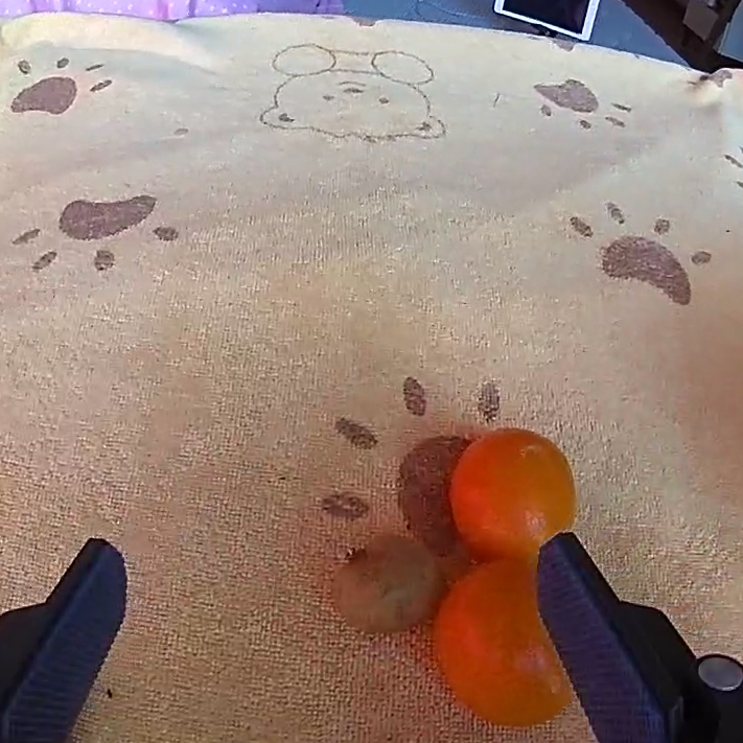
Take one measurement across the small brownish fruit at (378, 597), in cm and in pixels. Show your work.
Physical span ≈ 3.0 cm
Endpoints: (350, 626), (427, 548)
Span in pixels = √((427 − 350)² + (626 − 548)²) = 110 px
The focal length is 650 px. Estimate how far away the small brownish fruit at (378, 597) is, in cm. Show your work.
Distance = focal length × physical span ÷ span in pixels = 650 × 3.0 ÷ 110 = 17.7 cm
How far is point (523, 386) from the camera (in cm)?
22.4
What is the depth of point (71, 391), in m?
0.207
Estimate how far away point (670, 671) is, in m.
0.073
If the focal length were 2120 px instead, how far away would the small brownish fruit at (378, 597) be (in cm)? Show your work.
Distance = focal length × physical span ÷ span in pixels = 2120 × 3.0 ÷ 110 = 57.8 cm
